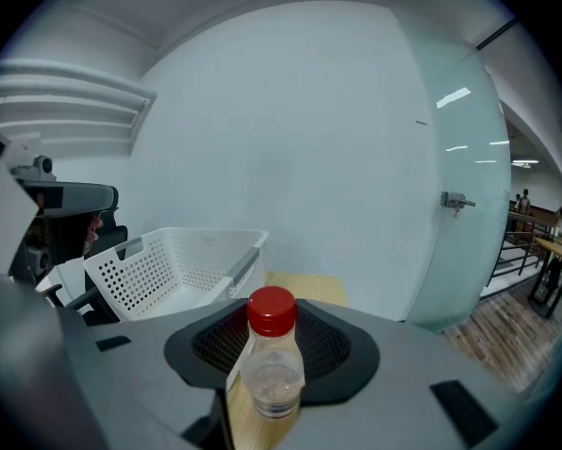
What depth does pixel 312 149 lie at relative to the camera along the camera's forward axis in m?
0.670

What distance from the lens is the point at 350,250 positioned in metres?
0.763

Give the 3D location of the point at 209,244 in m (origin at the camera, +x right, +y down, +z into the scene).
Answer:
(-0.181, 0.050, 0.337)

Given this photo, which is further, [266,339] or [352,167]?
[352,167]

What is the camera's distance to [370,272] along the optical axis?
2.523ft

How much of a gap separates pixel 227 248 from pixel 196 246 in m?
0.103

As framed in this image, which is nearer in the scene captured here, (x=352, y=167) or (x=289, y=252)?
(x=352, y=167)

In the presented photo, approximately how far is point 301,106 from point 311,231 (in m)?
0.673

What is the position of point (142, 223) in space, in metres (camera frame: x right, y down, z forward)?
(-1.391, -0.027, 1.086)

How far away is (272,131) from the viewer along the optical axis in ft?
2.236

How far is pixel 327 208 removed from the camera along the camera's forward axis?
0.733 meters

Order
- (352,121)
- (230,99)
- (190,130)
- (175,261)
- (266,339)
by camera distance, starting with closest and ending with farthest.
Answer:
(266,339), (175,261), (352,121), (230,99), (190,130)

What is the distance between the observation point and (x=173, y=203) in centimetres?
92.9

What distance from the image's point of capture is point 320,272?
32.80 inches

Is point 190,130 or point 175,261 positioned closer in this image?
point 175,261

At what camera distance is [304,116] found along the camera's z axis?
2.070 ft

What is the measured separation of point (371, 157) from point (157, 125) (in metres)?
1.519

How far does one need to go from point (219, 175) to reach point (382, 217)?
96.2cm

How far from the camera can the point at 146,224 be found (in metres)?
1.074

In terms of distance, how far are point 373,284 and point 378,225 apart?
0.382 m

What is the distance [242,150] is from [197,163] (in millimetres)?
337

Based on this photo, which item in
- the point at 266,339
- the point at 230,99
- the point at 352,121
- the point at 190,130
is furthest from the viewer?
the point at 190,130

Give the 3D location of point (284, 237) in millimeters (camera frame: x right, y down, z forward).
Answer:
(19, 71, 819)
